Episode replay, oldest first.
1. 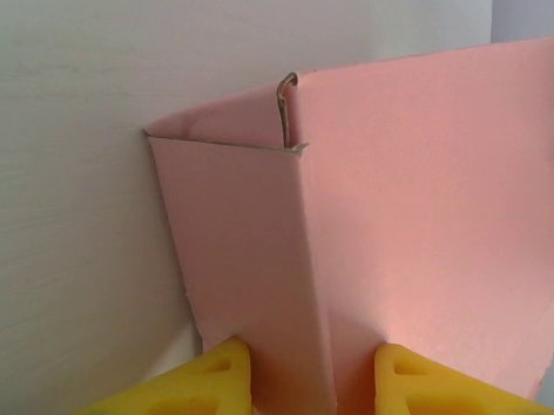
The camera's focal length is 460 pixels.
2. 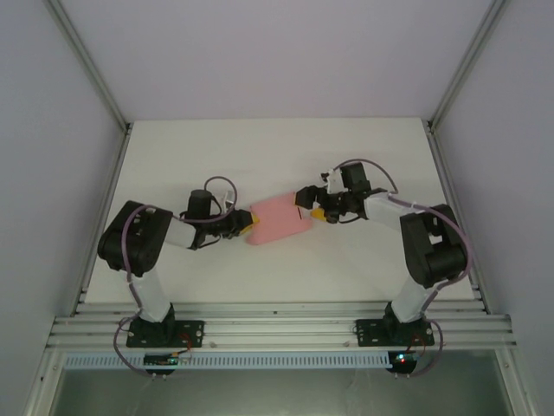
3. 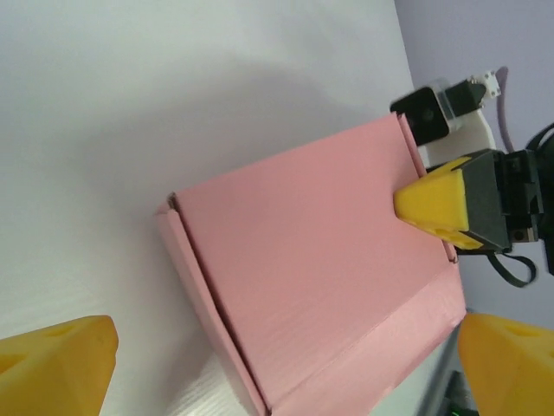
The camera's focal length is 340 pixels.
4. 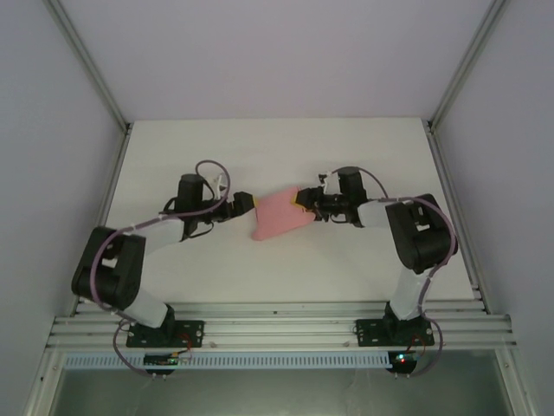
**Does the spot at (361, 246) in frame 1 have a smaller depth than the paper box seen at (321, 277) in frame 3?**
yep

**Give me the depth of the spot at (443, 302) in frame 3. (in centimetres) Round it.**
20 centimetres

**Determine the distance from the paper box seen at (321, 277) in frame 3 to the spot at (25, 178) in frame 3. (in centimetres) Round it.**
13 centimetres

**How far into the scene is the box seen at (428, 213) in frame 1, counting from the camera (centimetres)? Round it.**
10 centimetres

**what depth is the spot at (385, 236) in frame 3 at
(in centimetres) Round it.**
18 centimetres

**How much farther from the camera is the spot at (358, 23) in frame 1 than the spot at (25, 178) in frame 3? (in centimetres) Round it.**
6 centimetres

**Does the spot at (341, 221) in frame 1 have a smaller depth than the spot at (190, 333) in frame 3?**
yep

